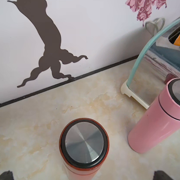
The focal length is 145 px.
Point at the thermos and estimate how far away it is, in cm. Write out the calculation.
Location: (84, 151)
Opposite edges: (62, 158), (109, 143)
Apparent size = √((109 − 62)² + (158 − 143)²) = 49 px
Real size ≈ 5.9 cm
Distance = focal length × real size ÷ apparent size = 145 × 5.9 ÷ 49 = 17.5 cm
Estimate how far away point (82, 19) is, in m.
0.397
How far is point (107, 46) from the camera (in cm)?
51.0
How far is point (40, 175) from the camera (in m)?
0.353
